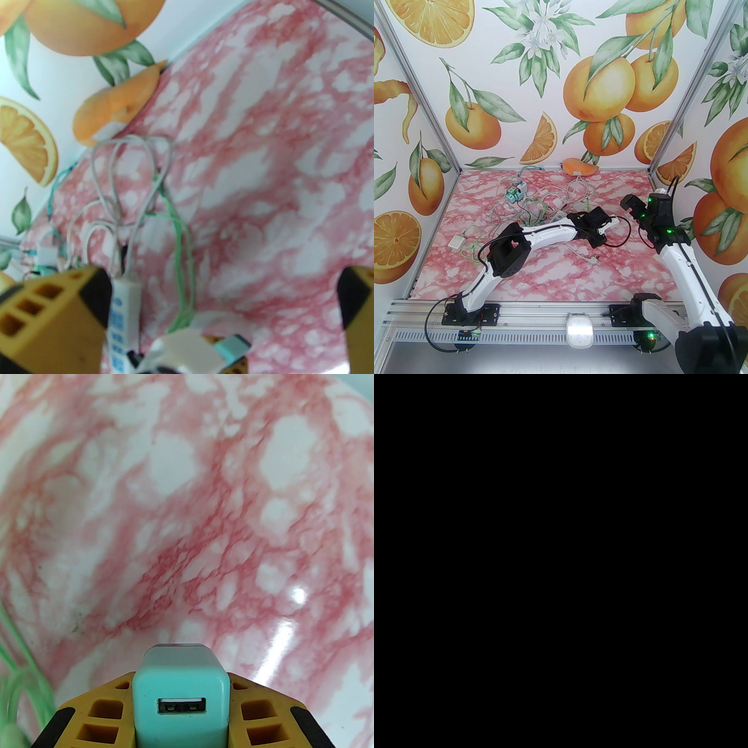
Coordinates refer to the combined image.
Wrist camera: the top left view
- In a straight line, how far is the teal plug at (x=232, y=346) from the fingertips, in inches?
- 6.8 inches.
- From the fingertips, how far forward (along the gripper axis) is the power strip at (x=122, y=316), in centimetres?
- It's 12.4 centimetres.
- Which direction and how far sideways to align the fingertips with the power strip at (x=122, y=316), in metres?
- Roughly 0.158 metres left for the power strip at (x=122, y=316).
